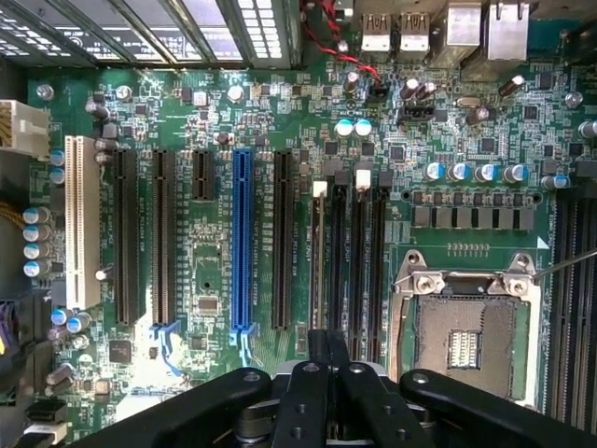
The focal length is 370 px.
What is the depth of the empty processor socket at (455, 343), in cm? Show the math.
Physical span: about 4.9 cm
Opposite edges: (418, 341), (512, 347)
Span in the image = sqrt((512 - 418)^2 + (347 - 341)^2) = 94 px
Distance = focal length * physical span / span in the image = 370 * 4.9 / 94 = 19.3 cm
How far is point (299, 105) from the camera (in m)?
0.188
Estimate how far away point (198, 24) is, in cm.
14.6
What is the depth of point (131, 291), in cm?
18.9
